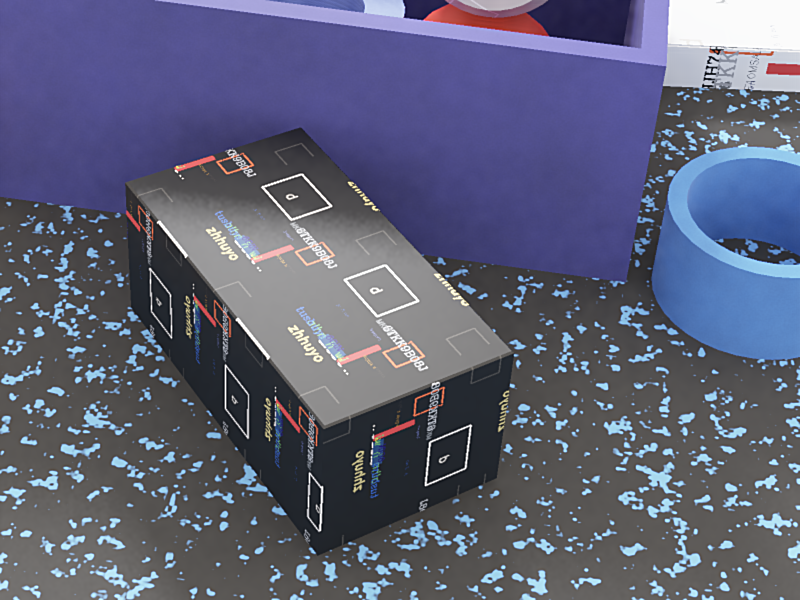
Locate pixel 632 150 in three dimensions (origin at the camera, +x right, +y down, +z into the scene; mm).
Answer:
(101, -65, 800)

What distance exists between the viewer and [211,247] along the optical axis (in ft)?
2.423

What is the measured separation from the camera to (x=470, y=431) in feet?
2.361

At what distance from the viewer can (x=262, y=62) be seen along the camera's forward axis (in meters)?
0.797

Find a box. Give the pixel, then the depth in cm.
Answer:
[316, 336], 70.3 cm

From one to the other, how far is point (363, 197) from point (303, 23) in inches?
3.14

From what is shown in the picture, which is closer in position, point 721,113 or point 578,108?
point 578,108

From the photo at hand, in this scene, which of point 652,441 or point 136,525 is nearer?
point 136,525

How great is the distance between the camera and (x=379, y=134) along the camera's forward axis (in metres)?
0.813

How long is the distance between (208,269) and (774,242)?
0.966ft

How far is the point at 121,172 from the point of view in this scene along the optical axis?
0.848 meters

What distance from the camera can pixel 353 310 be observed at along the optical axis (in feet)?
2.347

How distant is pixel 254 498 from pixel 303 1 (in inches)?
11.89

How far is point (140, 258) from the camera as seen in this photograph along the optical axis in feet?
2.565

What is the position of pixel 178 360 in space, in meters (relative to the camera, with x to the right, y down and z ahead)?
(-0.094, 0.026, 0.782)

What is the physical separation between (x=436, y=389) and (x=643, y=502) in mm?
113

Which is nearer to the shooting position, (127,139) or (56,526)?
(56,526)

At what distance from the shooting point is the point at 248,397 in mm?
723
